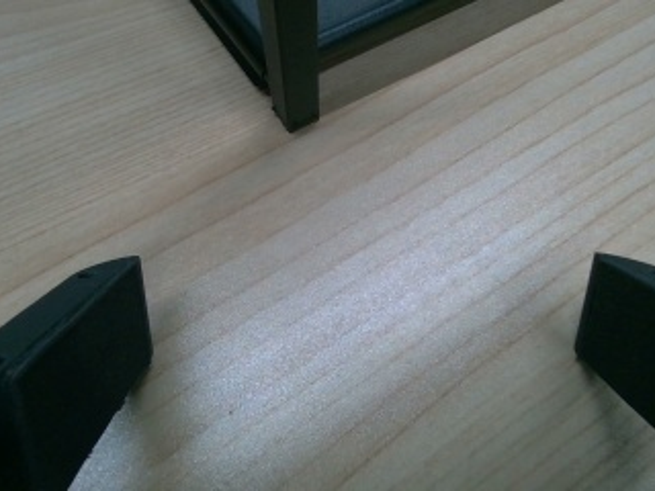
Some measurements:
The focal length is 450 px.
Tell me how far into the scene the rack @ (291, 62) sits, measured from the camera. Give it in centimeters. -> The rack @ (291, 62) sits about 5.3 cm away.
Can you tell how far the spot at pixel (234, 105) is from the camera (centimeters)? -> 6.5 cm.
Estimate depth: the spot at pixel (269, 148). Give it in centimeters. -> The camera is 6.2 cm from the spot at pixel (269, 148).
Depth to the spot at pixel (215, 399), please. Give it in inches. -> It's about 1.9 in away.
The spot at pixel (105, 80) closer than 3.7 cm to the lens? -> no
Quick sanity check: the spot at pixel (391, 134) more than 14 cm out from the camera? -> no
